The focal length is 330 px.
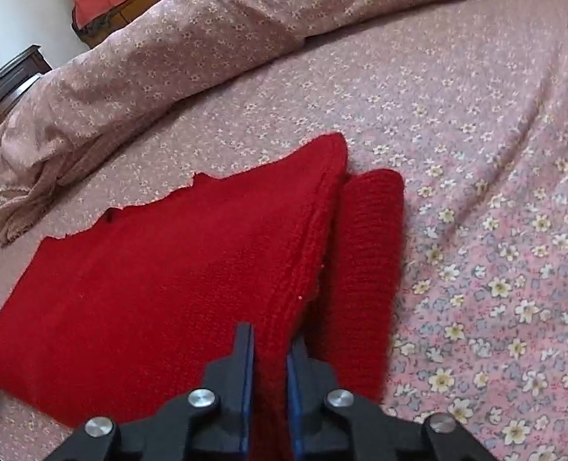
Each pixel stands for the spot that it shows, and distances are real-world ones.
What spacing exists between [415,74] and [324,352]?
0.861 ft

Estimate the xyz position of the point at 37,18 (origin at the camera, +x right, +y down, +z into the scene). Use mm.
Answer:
(-1635, -1500, 1433)

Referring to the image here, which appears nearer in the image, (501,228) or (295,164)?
(501,228)

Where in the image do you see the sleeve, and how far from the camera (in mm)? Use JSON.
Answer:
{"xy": [363, 268], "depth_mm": 150}

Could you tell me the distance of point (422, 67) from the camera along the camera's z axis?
27.1 cm

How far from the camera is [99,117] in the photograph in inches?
16.91

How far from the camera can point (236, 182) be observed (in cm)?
26.7

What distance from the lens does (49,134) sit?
446mm

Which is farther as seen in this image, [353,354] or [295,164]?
[295,164]

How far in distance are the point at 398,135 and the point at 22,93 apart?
2.032 meters

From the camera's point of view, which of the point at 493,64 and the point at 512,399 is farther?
the point at 493,64

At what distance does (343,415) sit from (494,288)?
0.110 m

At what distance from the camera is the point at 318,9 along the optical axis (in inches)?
14.09

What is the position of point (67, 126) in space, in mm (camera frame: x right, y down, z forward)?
(-341, -173, 430)

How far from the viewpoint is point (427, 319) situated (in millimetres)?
142

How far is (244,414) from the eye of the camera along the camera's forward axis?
0.240 ft

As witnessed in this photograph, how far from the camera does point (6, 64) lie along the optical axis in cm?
122.2

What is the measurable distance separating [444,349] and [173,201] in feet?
0.855
